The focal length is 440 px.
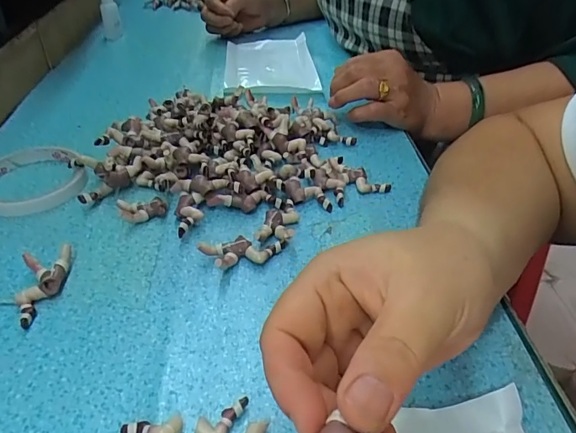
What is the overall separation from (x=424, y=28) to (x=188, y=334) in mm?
414

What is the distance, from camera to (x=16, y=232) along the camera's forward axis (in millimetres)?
330

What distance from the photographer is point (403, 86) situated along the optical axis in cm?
42.8

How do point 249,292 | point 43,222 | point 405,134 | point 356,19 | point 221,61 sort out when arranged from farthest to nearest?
point 221,61 > point 356,19 > point 405,134 > point 43,222 > point 249,292

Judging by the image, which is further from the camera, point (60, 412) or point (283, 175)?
point (283, 175)

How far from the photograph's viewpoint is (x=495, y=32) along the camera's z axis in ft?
1.56

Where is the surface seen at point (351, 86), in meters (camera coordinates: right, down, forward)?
(0.061, -0.124, 0.422)

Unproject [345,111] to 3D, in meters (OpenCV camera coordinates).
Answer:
(0.057, -0.105, 0.443)

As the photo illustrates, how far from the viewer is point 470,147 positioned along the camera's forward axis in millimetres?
309

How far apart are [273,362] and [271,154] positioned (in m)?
0.27

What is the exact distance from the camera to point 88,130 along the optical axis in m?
0.46

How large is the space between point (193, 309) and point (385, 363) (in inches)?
6.48

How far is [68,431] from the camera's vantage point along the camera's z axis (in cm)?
21.8

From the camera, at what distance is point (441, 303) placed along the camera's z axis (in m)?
0.16

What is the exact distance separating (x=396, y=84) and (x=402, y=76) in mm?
11

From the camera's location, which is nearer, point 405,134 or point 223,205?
point 223,205

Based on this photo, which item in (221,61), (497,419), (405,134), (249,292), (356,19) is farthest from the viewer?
(221,61)

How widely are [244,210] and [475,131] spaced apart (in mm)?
186

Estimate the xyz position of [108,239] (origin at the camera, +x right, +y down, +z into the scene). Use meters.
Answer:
(-0.132, 0.017, 0.325)

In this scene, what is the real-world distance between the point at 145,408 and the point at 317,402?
12.7cm

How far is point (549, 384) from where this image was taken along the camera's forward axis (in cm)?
24.4

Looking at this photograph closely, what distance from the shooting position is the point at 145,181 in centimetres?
37.4

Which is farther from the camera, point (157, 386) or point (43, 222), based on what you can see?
point (43, 222)
